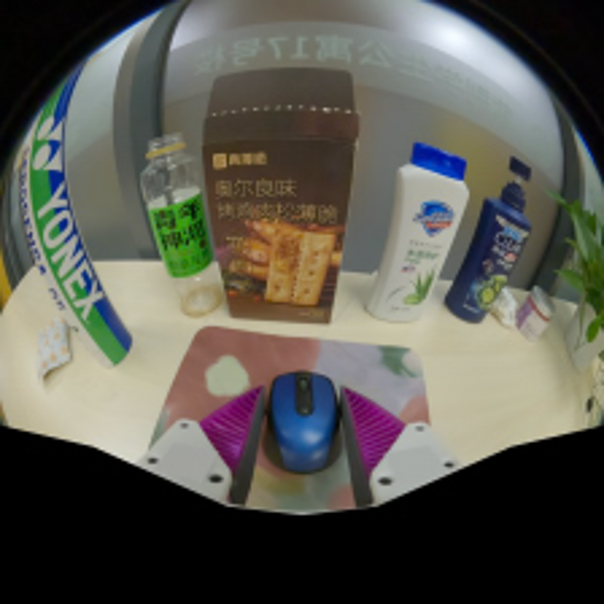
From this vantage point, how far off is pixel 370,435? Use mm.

Maybe 98 millimetres.

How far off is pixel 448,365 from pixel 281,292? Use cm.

Looks like 20.8 centimetres.

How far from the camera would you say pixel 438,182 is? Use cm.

Depth: 15.8 centimetres.

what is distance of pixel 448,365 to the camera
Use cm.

About 22.7 centimetres.

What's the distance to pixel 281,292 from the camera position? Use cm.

Depth: 23.9 centimetres.

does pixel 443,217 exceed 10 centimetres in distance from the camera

Yes

